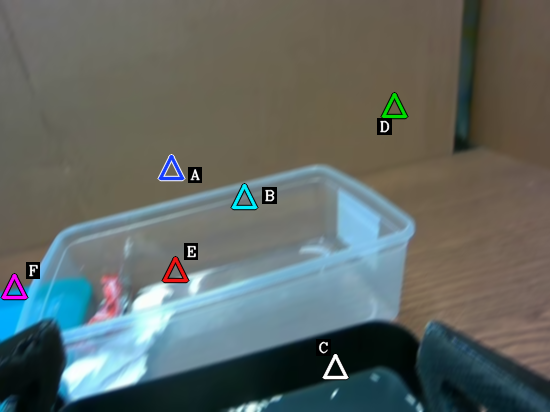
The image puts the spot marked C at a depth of 293 millimetres.
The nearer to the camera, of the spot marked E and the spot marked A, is the spot marked E.
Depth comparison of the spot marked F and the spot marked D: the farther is the spot marked D.
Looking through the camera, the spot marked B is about 435 millimetres away.
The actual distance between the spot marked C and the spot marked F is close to 443 millimetres.
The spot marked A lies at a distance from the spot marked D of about 386 millimetres.
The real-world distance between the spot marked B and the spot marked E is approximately 123 millimetres.
